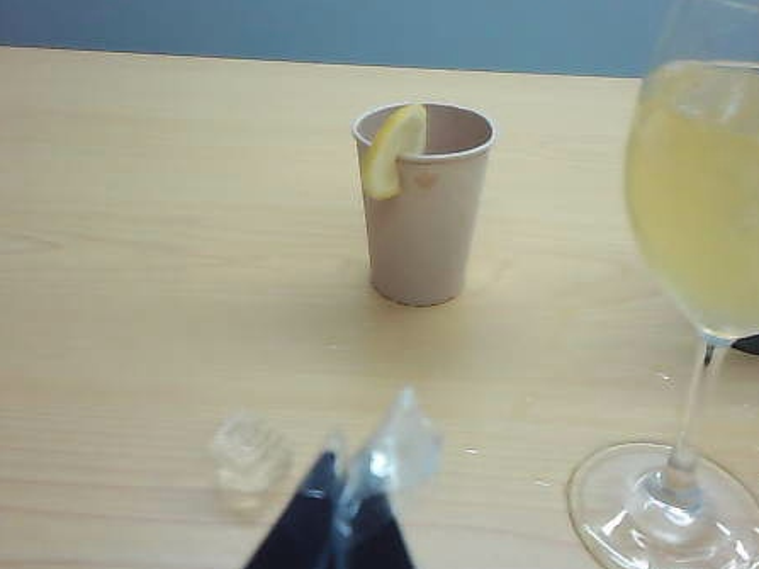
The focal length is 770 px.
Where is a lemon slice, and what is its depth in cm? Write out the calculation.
Pixel: (401, 135)
Opposite edges: (369, 194), (420, 106)
Span in pixels = √((420 − 369)² + (194 − 106)²) = 102 px
Real span ≈ 4.8 cm
Depth = focal length × real span ÷ span in pixels = 770 × 4.8 ÷ 102 = 36.2 cm
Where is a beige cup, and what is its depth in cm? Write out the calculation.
Pixel: (416, 228)
Opposite edges: (400, 301), (443, 103)
Span in pixels = √((443 − 400)² + (301 − 103)²) = 203 px
Real span ≈ 11.2 cm
Depth = focal length × real span ÷ span in pixels = 770 × 11.2 ÷ 203 = 42.5 cm
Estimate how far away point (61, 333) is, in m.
0.384
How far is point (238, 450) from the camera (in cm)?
31.6
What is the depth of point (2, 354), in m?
0.369
